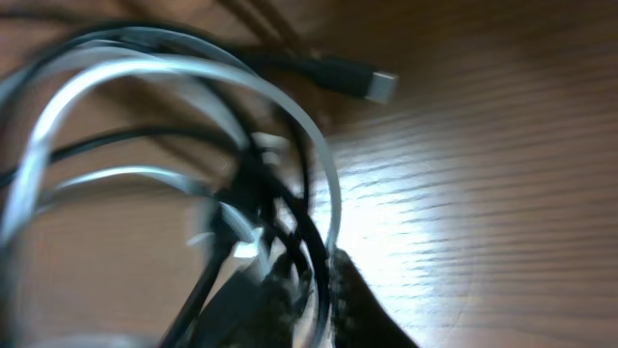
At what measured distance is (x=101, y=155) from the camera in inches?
6.09

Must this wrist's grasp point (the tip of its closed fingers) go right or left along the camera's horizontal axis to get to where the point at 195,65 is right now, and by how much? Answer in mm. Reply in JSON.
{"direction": "left", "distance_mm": 43}

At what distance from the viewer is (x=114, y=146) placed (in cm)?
15.1

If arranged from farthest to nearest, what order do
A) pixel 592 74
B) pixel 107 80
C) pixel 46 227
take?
pixel 46 227 → pixel 107 80 → pixel 592 74

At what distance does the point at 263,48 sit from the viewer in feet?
0.385

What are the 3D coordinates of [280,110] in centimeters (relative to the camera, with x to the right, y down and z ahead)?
(-1.0, -2.5, 12.7)

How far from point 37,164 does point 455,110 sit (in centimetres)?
20.5

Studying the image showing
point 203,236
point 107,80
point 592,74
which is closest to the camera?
point 592,74

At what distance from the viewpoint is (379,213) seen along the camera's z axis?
5.36 inches

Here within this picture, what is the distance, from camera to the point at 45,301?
8.64 inches

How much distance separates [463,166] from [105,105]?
0.156 m

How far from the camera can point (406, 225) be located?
0.136m

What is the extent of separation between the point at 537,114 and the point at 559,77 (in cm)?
1.3

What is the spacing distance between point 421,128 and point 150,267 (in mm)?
165

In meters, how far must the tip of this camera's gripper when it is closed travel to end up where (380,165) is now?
0.058

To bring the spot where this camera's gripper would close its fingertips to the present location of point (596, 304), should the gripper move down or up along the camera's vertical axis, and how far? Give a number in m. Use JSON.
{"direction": "down", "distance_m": 0.021}

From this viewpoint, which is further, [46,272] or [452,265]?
[46,272]

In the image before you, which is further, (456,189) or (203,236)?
(203,236)

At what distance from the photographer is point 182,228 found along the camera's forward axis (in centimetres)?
16.3

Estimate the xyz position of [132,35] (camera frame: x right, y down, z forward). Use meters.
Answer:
(-0.069, -0.055, 0.124)

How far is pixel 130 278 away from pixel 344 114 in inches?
6.48

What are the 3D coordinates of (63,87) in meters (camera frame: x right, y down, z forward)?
(-0.111, -0.039, 0.142)

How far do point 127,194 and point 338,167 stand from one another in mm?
111

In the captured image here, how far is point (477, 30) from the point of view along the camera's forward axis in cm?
10.1

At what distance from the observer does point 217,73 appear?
0.394 feet

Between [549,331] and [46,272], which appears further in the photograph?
[46,272]

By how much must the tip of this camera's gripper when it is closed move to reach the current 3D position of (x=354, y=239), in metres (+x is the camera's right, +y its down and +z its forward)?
(0.023, -0.004, 0.049)
